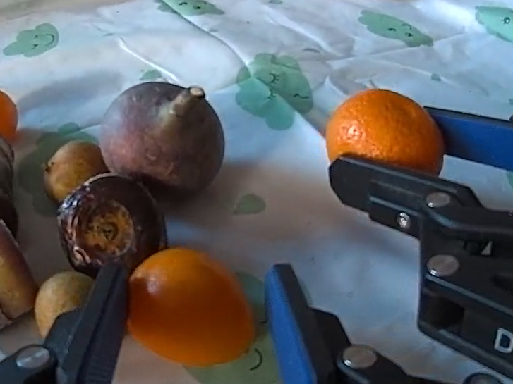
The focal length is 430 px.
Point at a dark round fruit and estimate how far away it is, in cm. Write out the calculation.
Location: (112, 220)
Opposite edges: (66, 254), (151, 197)
Size in the image = √((151 - 66)² + (254 - 197)²) = 102 px
True size ≈ 3.5 cm
Depth = focal length × true size / size in the image = 430 × 3.5 / 102 = 14.8 cm
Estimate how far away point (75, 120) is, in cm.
22.3
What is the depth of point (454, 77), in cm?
25.3
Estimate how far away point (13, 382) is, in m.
0.066
